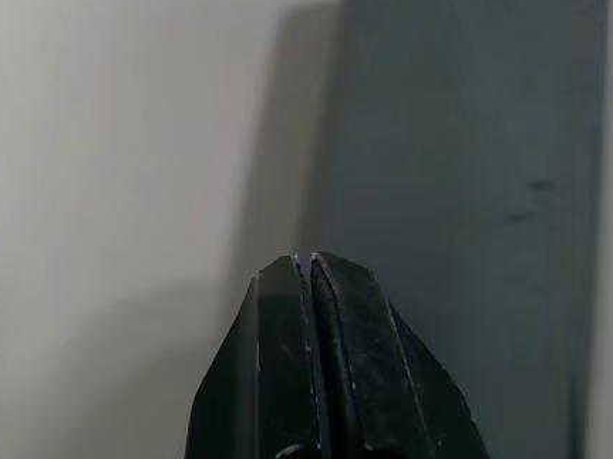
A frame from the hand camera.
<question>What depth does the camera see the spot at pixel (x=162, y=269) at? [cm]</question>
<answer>12.7 cm</answer>
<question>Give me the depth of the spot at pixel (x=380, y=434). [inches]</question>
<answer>2.3 in</answer>
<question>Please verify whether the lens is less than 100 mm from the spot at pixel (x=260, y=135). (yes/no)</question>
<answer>No</answer>
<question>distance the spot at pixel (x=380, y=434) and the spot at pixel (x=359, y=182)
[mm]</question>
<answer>55 mm</answer>
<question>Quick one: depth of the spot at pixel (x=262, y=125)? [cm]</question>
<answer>14.3 cm</answer>
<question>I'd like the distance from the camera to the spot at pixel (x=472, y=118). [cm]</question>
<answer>10.7 cm</answer>
